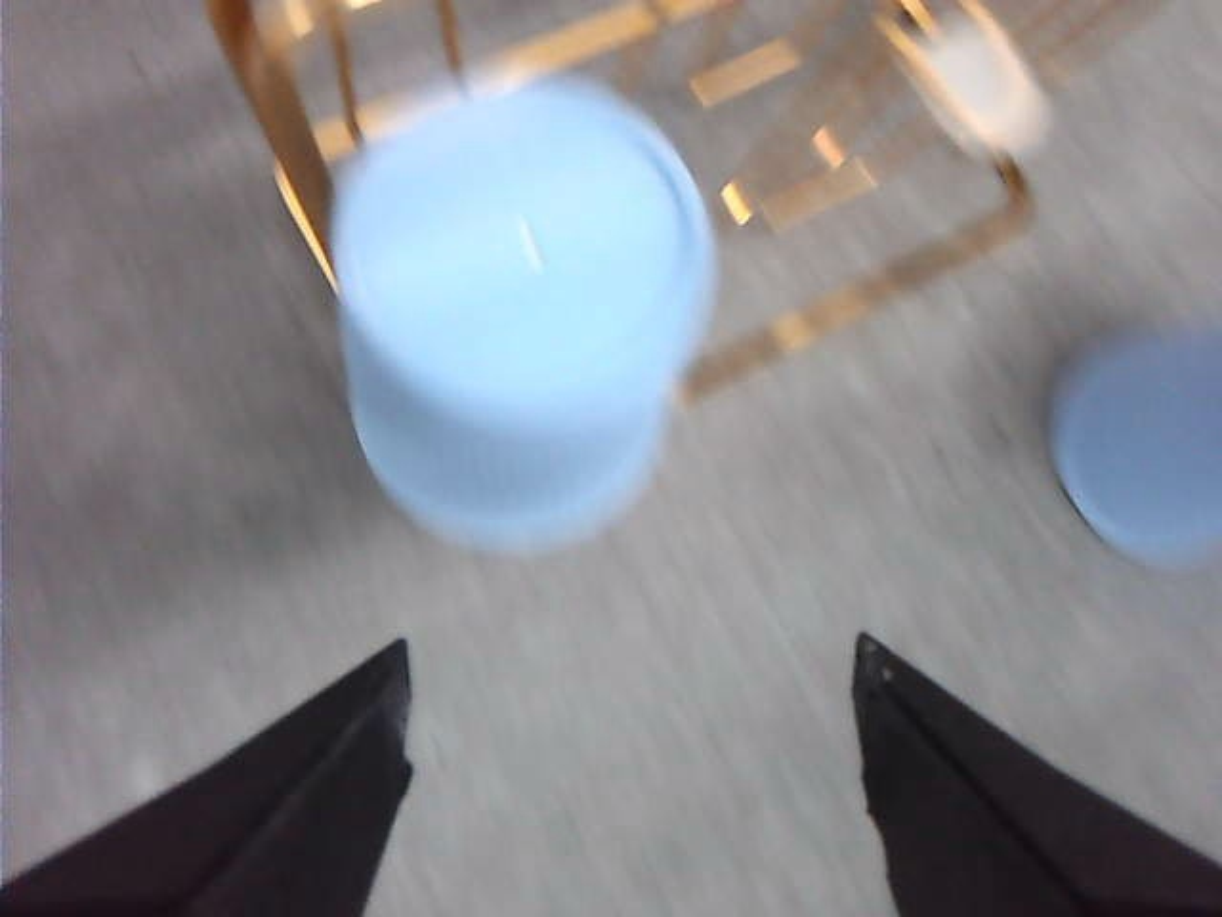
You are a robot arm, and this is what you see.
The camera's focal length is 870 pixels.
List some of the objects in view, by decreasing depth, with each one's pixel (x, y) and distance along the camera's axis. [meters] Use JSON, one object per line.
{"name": "gold wire dish rack", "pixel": [862, 102], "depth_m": 0.316}
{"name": "light blue plastic cup", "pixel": [1137, 419], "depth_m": 0.304}
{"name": "light blue plastic cup", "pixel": [527, 276], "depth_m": 0.135}

